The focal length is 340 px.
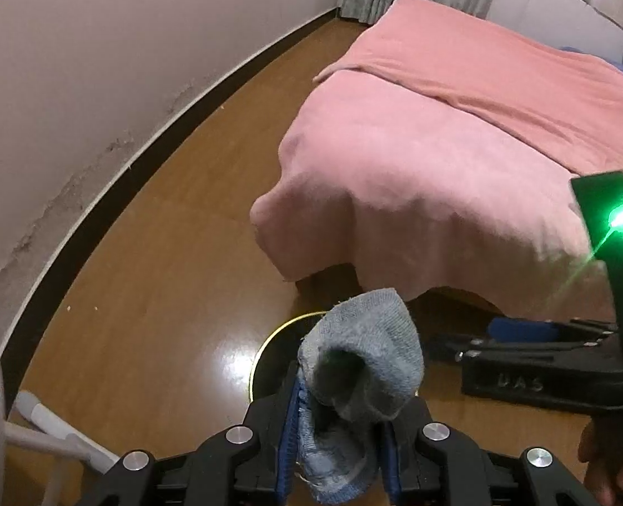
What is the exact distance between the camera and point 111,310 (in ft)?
2.39

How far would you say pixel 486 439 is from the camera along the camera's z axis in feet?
2.06

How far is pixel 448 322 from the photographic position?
789 mm

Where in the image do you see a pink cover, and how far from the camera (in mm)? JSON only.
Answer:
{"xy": [471, 146], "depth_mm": 540}

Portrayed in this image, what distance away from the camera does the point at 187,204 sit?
94.8 centimetres

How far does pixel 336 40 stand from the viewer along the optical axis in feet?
6.35

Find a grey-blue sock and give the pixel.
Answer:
[360, 369]

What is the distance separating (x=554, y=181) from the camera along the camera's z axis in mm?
544

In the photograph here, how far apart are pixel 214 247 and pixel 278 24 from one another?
4.397 ft

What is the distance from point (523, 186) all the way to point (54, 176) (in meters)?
0.97

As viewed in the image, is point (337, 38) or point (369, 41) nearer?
point (369, 41)

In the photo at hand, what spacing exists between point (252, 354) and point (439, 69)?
0.84 m

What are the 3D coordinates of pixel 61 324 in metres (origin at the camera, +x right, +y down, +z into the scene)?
(-0.639, 0.162, 0.684)

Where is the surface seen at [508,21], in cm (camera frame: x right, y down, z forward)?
(143.3, -181.0, 182.2)

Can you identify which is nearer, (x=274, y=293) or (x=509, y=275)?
(x=509, y=275)

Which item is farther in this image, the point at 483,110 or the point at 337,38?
the point at 337,38

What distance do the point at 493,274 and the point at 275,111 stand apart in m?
1.09

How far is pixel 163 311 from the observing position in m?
0.75

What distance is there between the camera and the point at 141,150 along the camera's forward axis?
931 millimetres
